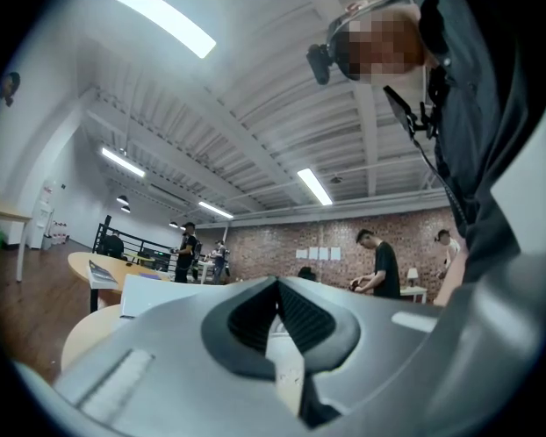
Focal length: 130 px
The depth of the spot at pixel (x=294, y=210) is 133.1 in.
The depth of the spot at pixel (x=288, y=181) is 105.4 in.
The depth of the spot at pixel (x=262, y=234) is 164.3 in.
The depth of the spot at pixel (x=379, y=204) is 96.6 in.
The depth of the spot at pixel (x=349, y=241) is 107.5 in.
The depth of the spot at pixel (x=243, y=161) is 95.1 in.
